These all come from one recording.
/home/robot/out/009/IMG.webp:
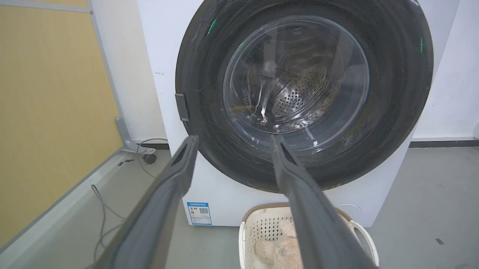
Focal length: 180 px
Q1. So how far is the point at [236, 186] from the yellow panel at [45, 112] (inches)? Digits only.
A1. 30.5

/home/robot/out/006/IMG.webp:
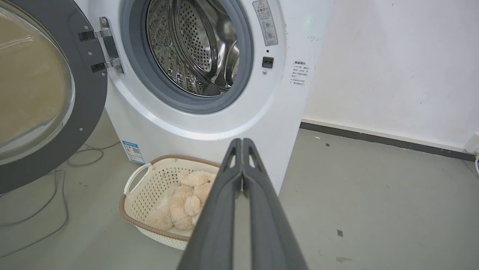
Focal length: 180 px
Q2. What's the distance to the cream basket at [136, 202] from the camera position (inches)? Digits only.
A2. 21.0

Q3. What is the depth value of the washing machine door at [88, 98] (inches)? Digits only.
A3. 17.8

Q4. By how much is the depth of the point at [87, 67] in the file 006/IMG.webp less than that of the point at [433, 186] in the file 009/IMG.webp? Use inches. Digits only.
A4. 12.7

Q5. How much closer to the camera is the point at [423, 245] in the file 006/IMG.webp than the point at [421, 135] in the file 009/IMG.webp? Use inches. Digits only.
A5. 17.0

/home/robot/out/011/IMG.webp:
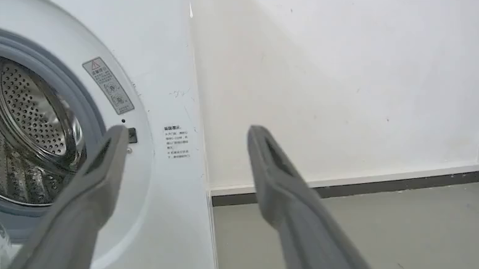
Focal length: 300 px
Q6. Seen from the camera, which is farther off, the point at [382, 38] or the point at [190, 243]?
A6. point at [382, 38]

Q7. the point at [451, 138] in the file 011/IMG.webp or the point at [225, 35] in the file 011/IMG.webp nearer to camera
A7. point at [225, 35] in the file 011/IMG.webp

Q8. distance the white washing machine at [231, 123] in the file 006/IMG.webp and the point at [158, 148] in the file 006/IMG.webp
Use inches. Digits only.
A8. 12.3

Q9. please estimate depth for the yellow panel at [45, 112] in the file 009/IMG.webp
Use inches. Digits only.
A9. 26.0

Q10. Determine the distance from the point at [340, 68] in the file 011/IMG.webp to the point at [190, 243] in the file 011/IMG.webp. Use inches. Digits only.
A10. 27.1

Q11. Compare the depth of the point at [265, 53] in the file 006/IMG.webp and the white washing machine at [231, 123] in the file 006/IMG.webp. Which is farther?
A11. white washing machine at [231, 123] in the file 006/IMG.webp

